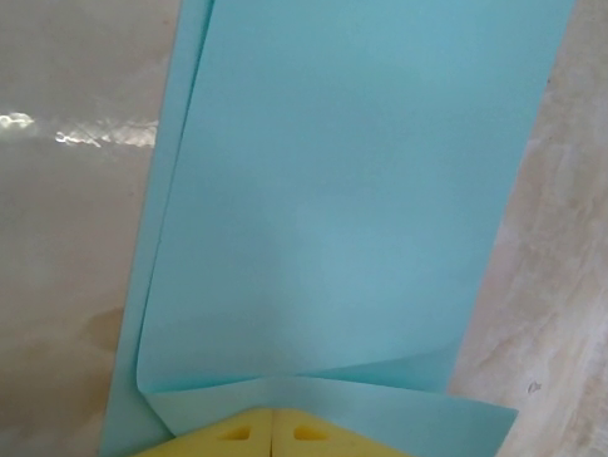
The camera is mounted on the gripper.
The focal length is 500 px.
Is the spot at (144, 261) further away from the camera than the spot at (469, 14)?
no
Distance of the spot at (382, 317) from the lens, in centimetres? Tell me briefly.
The spot at (382, 317) sits 11.0cm from the camera.
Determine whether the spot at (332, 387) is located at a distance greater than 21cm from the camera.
no
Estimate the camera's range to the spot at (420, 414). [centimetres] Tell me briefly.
In this image, the depth of the spot at (420, 414) is roughly 13.0cm.
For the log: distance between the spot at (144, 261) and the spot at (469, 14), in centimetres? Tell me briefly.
The Euclidean distance from the spot at (144, 261) to the spot at (469, 14) measures 8.3cm.
